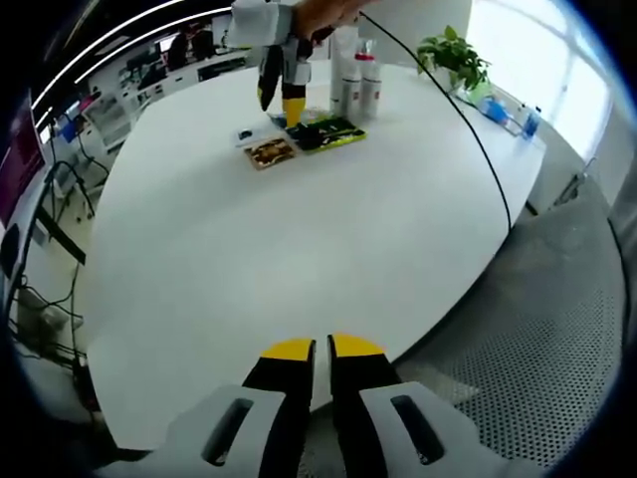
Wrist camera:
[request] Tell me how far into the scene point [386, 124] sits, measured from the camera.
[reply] Roughly 13.7 in.
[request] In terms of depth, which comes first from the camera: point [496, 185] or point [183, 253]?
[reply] Point [183, 253].
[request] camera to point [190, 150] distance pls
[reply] Roughly 11.3 in.
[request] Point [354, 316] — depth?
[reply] Roughly 6.2 in.
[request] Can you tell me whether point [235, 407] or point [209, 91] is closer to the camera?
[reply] Point [235, 407].
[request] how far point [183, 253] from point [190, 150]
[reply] Roughly 8.4 in.
